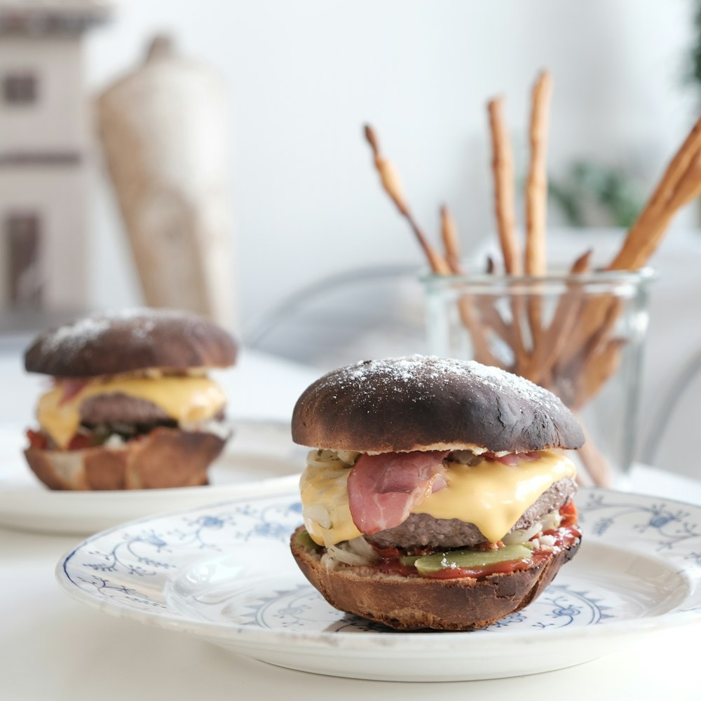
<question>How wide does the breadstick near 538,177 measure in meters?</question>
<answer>About 0.009 meters.</answer>
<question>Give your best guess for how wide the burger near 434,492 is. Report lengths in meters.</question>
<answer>About 0.098 meters.</answer>
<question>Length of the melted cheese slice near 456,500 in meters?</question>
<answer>About 0.100 meters.</answer>
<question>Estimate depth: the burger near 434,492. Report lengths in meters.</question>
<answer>About 0.579 meters.</answer>
